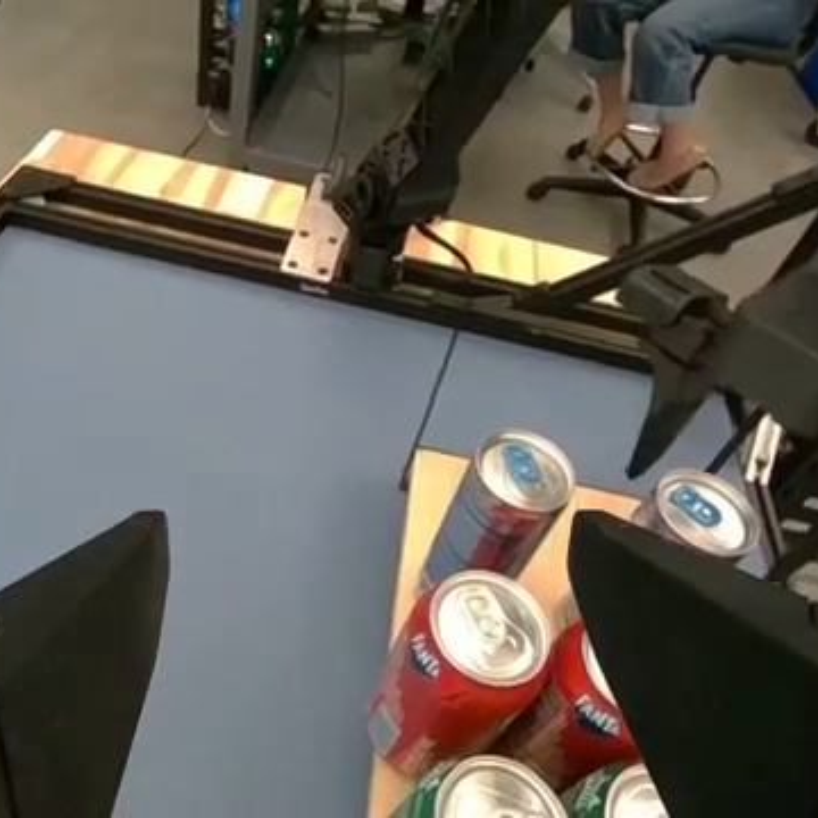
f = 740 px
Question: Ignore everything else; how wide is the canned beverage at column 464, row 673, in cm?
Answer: About 5.9 centimetres.

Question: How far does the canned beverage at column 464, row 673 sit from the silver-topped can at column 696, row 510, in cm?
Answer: ~15.9 centimetres

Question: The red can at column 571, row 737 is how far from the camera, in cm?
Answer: 32.5 centimetres from the camera.

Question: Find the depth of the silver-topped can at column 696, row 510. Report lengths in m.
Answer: Maybe 0.374 metres.

